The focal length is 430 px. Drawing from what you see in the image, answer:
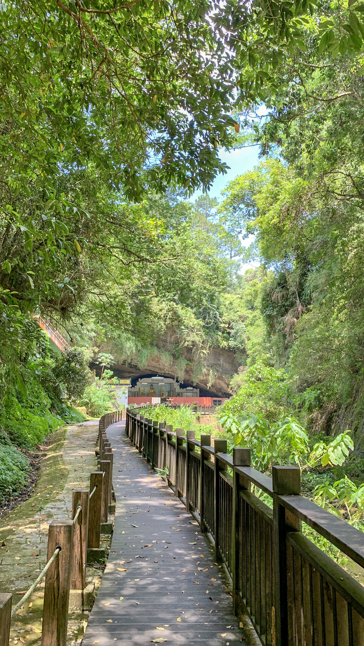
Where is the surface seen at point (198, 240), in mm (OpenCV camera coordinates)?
(723, -3508, 18438)

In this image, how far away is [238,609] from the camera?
3.30 m

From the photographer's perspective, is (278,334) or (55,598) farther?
(278,334)

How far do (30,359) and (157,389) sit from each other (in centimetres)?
3419

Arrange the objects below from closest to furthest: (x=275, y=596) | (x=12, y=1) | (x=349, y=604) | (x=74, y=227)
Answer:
(x=349, y=604)
(x=275, y=596)
(x=12, y=1)
(x=74, y=227)

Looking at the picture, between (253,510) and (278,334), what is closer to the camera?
(253,510)

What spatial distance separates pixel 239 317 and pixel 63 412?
20139 millimetres

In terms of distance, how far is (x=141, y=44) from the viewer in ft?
16.1

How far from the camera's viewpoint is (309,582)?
5.86ft

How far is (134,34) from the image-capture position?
5234mm

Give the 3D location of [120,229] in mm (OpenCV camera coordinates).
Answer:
(-1655, -2493, 11539)

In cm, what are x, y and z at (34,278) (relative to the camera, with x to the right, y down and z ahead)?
(-268, -80, 785)

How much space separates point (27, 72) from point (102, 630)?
5.91 metres

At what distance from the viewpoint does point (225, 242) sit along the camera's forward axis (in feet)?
142

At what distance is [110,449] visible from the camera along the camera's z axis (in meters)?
6.23

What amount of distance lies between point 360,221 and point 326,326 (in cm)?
306

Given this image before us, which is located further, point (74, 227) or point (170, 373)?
point (170, 373)

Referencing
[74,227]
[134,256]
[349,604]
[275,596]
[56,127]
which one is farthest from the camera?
[134,256]

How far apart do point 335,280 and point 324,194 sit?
2.25 meters

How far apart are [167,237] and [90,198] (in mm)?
7352

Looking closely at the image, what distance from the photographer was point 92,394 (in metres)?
30.4

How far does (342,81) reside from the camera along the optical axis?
8.28m

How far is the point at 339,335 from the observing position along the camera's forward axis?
1062 cm
